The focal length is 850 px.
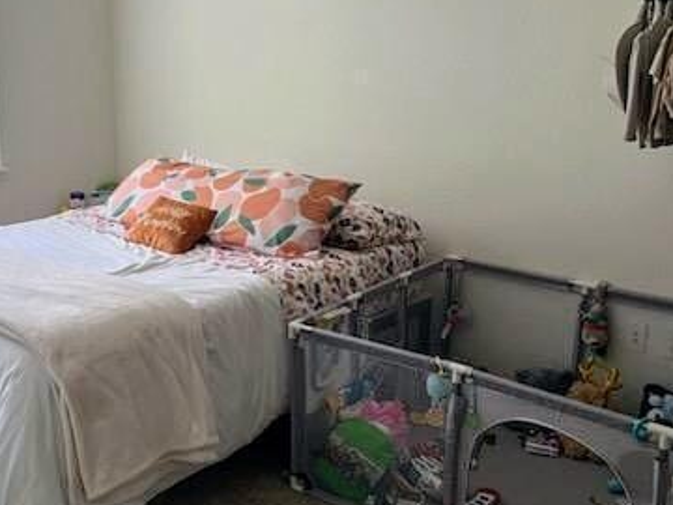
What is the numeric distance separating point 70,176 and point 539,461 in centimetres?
289

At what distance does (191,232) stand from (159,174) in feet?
1.94

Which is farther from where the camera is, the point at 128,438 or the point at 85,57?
the point at 85,57

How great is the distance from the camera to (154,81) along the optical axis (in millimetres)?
4594

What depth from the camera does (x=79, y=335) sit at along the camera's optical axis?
7.34ft

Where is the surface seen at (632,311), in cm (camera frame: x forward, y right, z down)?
(335, 109, 22)

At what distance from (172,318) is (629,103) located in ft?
5.53

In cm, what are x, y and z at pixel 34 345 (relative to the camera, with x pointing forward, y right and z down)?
(217, -79, 24)

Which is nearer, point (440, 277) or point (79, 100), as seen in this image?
point (440, 277)

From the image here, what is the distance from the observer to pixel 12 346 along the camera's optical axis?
7.29 ft

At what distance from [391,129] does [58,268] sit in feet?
5.44

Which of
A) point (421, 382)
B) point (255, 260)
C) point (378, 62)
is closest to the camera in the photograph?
point (421, 382)

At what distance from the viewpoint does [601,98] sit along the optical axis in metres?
3.31

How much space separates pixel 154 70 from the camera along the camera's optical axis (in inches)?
180

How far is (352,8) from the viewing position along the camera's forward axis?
382 cm

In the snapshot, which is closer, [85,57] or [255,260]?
[255,260]

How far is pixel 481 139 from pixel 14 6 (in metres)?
2.45

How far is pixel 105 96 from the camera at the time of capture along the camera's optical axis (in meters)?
4.74

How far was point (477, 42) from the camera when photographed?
3534mm

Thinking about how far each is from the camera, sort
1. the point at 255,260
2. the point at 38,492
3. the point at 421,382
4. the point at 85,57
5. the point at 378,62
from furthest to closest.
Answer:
the point at 85,57 → the point at 378,62 → the point at 255,260 → the point at 421,382 → the point at 38,492

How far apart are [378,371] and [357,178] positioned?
1441mm

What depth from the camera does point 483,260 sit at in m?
3.71

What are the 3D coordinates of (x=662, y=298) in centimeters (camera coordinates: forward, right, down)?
(325, 116, 16)
